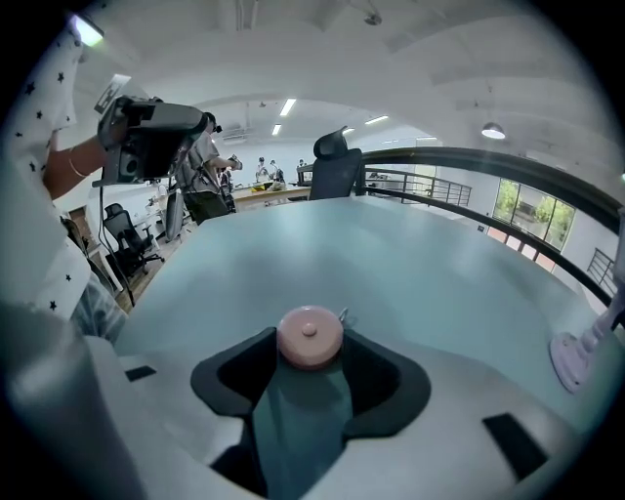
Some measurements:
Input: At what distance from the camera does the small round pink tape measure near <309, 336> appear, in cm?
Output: Depth: 9.2cm.
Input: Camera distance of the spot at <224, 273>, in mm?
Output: Maybe 202mm.
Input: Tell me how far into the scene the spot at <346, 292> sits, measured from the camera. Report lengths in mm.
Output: About 163mm from the camera.
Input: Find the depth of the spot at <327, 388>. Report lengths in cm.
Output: About 7.9cm from the camera.
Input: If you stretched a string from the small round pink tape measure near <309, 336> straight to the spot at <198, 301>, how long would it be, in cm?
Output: 15.2cm
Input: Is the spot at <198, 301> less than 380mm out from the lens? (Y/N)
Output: Y
